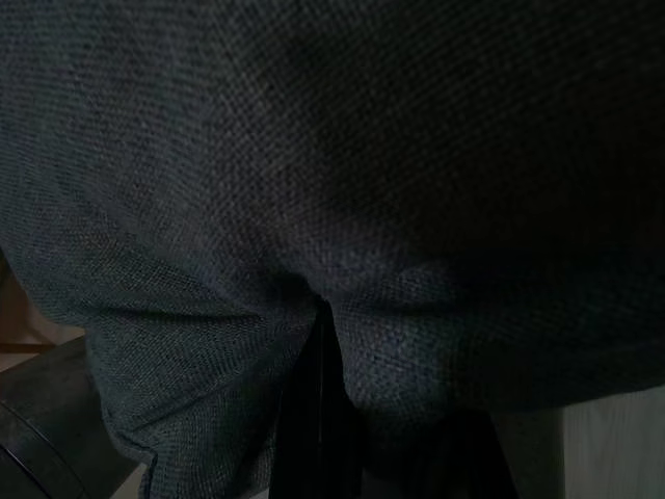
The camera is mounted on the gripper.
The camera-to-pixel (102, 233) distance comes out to 3 inches.
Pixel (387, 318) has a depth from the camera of 2 inches.
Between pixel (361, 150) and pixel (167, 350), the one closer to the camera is pixel (361, 150).
